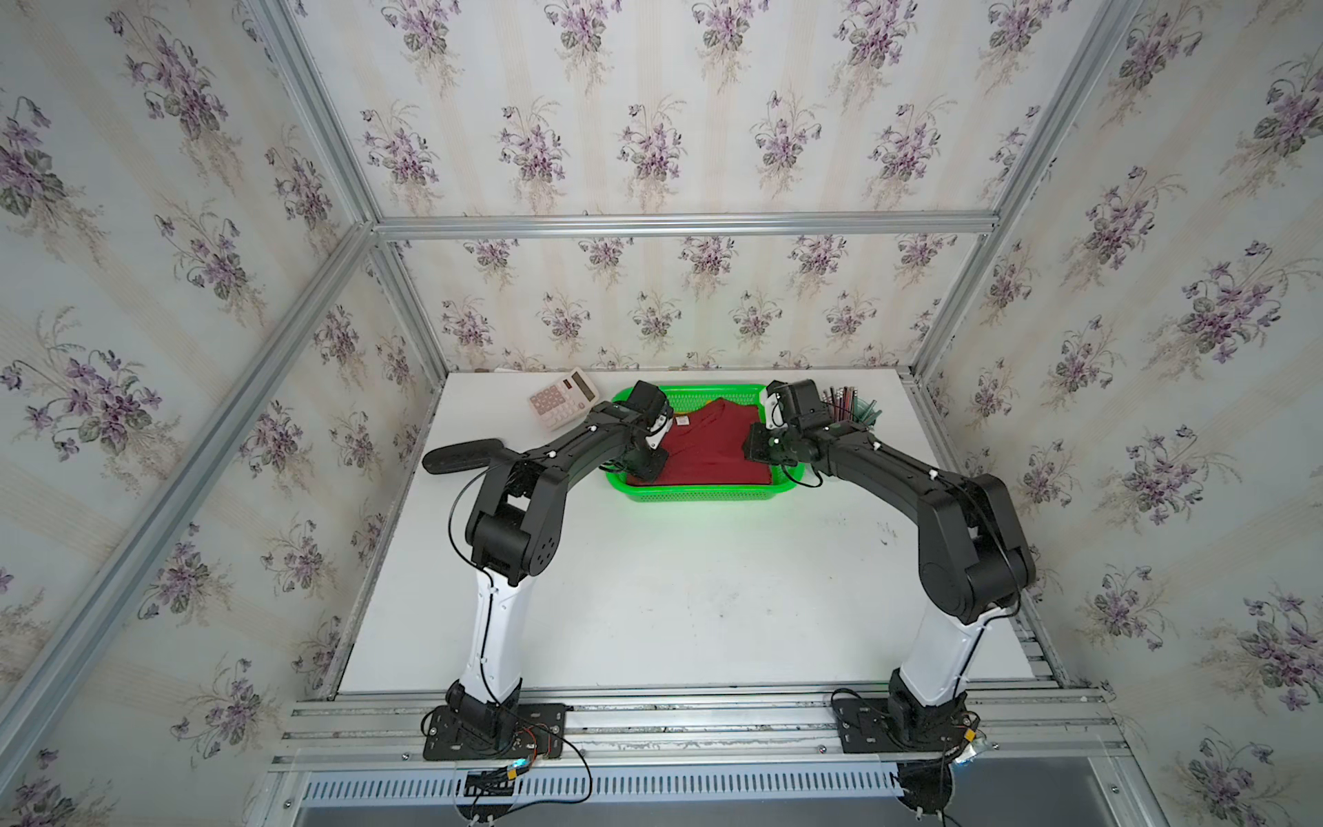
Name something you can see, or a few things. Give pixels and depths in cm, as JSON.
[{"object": "black oval case", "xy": [457, 456], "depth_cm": 103.2}, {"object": "aluminium front rail", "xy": [1040, 721], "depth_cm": 77.2}]
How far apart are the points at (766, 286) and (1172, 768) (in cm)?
99.1
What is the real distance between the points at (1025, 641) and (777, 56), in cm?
104.7
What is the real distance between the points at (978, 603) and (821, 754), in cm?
39.5
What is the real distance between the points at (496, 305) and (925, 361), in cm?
102.7
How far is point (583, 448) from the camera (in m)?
0.653
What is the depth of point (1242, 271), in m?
0.607
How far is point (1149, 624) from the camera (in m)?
0.715
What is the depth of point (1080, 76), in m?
0.772
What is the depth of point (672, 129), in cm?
87.1
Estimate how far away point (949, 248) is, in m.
1.034
